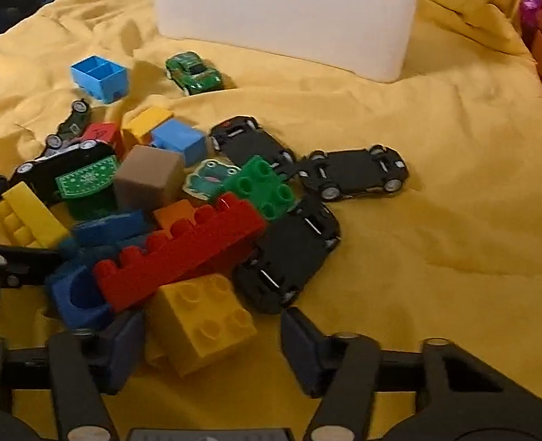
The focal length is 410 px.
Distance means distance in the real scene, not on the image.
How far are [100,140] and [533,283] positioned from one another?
10.15 inches

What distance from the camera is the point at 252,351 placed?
0.168m

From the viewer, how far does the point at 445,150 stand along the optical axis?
0.269 metres

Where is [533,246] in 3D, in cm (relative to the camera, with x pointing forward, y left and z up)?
(21.3, -15.9, -1.5)

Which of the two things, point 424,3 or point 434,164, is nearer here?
point 434,164

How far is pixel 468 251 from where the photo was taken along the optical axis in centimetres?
20.9

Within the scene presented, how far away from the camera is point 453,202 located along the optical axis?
0.766 feet

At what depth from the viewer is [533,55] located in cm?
44.2

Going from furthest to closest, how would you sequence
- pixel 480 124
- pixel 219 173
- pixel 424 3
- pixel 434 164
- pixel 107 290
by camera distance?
pixel 424 3 > pixel 480 124 > pixel 434 164 > pixel 219 173 > pixel 107 290

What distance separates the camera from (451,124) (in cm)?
29.3

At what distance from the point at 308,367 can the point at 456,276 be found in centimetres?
13.0

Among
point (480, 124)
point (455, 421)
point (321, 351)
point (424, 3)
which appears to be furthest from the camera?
point (424, 3)

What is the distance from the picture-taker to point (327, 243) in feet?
0.661

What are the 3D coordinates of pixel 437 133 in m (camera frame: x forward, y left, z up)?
(0.284, -0.124, 0.063)

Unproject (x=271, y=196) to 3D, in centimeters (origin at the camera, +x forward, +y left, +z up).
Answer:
(20.3, 0.0, 1.2)

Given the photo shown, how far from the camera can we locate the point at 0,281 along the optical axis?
13.5cm

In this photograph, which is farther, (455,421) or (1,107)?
(1,107)

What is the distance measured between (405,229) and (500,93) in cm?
22.9

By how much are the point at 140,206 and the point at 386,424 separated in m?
0.154

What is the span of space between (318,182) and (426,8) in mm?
365

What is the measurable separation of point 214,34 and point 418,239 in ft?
0.888

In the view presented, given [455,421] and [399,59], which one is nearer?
[455,421]

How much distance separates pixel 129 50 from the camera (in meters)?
0.341
